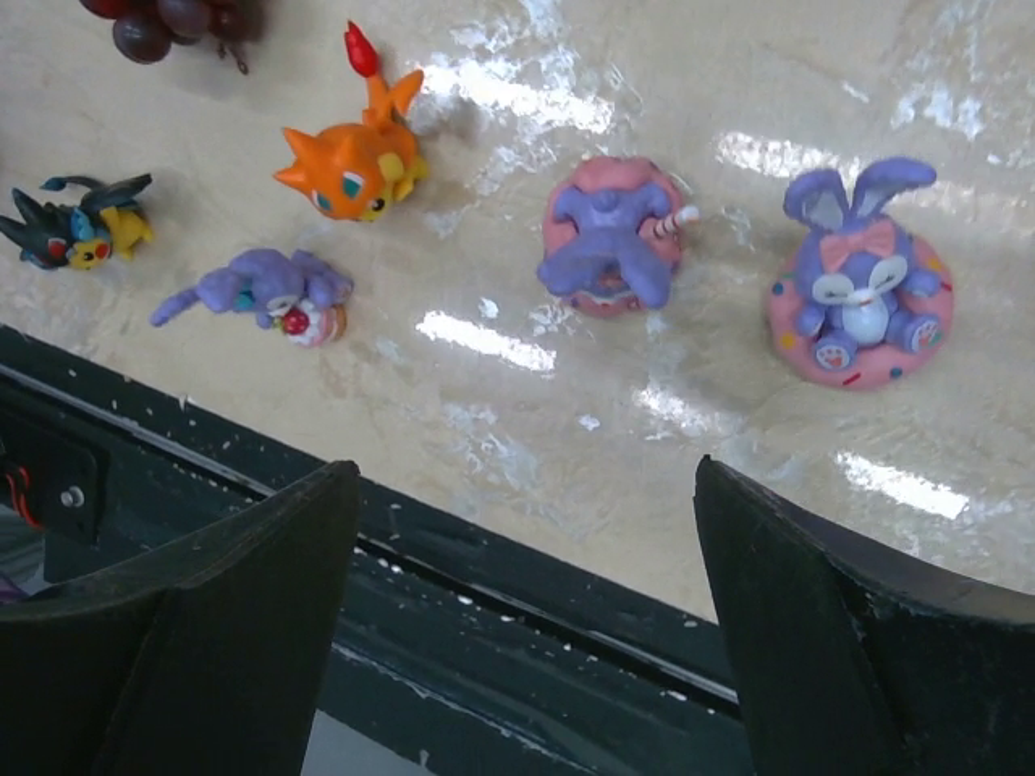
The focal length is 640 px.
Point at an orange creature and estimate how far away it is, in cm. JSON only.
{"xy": [358, 168], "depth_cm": 24.6}
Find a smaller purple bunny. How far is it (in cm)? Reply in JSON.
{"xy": [857, 262], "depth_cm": 19.9}
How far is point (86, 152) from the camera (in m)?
0.361
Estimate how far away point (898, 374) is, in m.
0.230
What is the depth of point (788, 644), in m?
0.096
